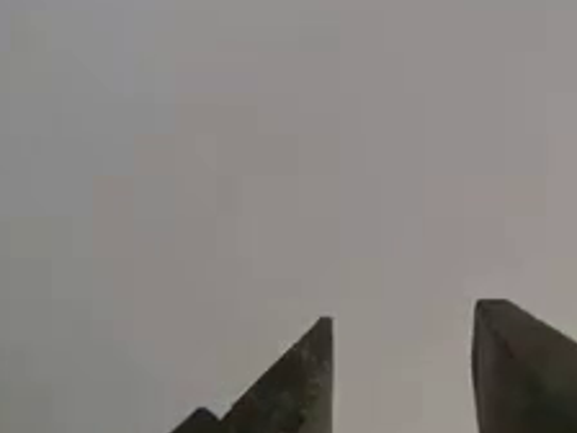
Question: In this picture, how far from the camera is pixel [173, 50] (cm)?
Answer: 16.5 cm

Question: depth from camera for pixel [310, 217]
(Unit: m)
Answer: 0.185 m

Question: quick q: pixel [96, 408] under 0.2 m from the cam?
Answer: yes

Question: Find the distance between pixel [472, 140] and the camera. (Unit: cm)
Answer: 21.6 cm

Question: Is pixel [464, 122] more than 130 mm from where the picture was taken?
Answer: yes

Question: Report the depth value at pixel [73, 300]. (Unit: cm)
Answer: 15.3 cm

